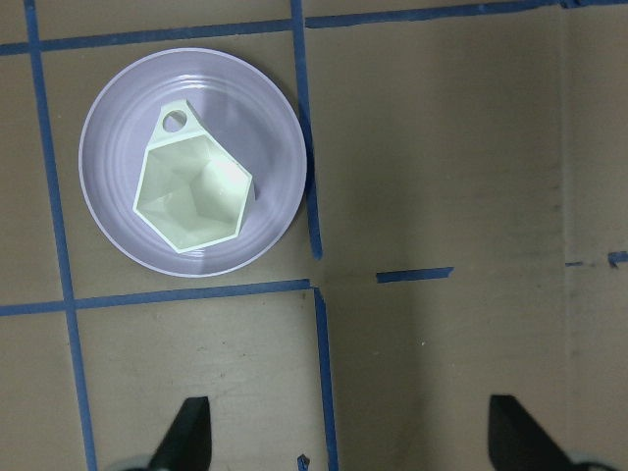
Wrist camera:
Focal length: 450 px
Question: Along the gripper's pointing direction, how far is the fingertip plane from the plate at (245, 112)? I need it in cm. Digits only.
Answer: 26.9

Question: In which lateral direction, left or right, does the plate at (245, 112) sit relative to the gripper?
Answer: left

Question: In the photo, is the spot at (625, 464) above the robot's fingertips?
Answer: no

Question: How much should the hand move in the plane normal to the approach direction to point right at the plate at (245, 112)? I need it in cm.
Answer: left 7.7 and up 14.4

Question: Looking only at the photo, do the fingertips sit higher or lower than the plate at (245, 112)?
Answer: lower

